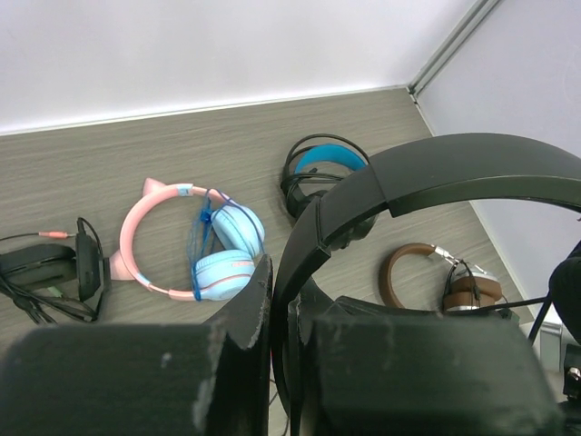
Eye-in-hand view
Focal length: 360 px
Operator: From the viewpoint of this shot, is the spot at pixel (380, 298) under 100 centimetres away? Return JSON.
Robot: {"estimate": true}
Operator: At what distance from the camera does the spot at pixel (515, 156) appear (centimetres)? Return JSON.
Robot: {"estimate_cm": 7.3}
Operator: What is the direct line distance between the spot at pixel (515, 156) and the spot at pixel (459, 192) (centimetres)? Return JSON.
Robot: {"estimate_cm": 1.5}
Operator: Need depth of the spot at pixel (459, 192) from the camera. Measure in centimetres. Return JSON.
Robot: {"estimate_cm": 7.2}
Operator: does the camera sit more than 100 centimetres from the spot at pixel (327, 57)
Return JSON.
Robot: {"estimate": false}
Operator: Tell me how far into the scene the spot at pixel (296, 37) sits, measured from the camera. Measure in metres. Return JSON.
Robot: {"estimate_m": 0.605}
